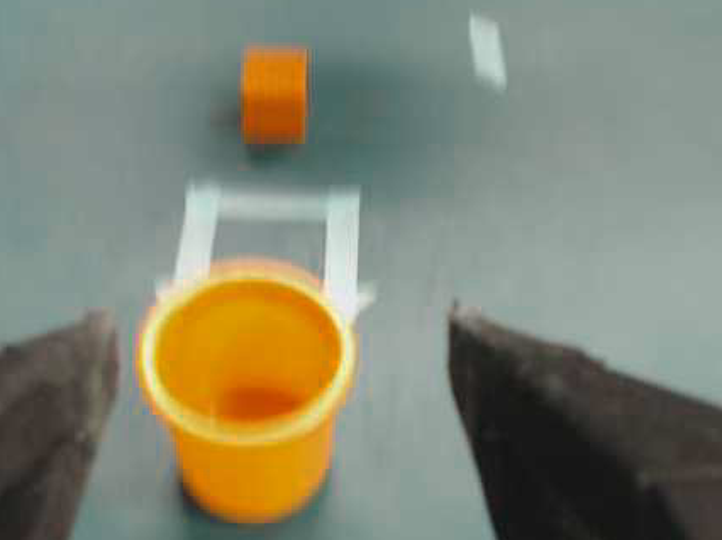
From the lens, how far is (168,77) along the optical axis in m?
0.486

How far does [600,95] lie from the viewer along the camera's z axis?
0.488m

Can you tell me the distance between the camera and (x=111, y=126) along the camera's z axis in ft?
1.501

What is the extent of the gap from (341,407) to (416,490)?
0.127 ft

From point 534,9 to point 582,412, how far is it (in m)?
0.459

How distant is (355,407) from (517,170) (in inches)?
5.63

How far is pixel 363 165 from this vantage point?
44.5 cm

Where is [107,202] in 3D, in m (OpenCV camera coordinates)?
(-0.100, -0.027, 0.421)

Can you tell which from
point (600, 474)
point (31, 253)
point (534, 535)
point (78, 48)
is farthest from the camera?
point (78, 48)

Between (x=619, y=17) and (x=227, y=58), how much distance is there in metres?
0.191

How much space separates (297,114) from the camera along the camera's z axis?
44.3 cm

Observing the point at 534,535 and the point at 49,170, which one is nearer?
the point at 534,535

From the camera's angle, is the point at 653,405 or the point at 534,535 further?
the point at 534,535

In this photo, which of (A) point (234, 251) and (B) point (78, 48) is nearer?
(A) point (234, 251)

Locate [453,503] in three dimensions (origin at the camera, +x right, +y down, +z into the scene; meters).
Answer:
(0.028, 0.071, 0.330)

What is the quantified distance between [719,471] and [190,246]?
32.9 centimetres

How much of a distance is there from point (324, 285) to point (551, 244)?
0.293ft

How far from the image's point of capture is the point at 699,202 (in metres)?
0.438

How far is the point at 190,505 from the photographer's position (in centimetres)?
32.3

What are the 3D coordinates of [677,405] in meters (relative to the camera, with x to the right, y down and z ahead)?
(0.031, 0.013, 0.108)

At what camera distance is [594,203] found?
434 millimetres

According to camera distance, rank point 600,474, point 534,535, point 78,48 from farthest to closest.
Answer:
point 78,48 > point 534,535 > point 600,474

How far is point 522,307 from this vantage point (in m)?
0.391
